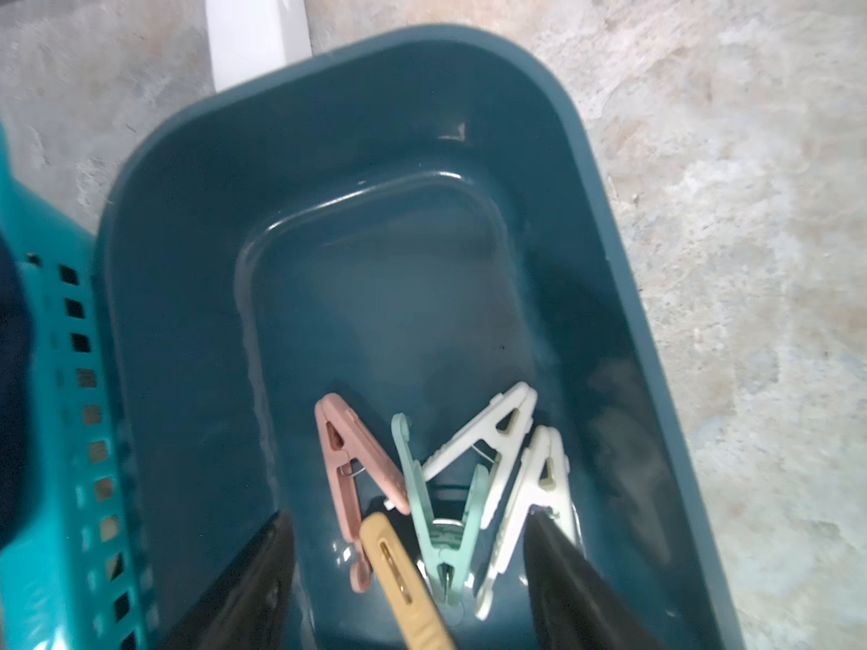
(1) Figure out the distance from the fingertips to the bin located at (369,140). I need it in metres.
Solution: Approximately 0.143 m.
(2) Figure out the distance from the fingertips to the clothespins located at (417,489). I need it in metres.
Solution: Approximately 0.061 m.
(3) Figure out the distance from the fingertips to the dark teal tub located at (191,225). I need it in metres.
Solution: Approximately 0.144 m.
(4) Figure out the distance from the fingertips to the turquoise basket located at (59,450). I need it in metres.
Solution: Approximately 0.092 m.
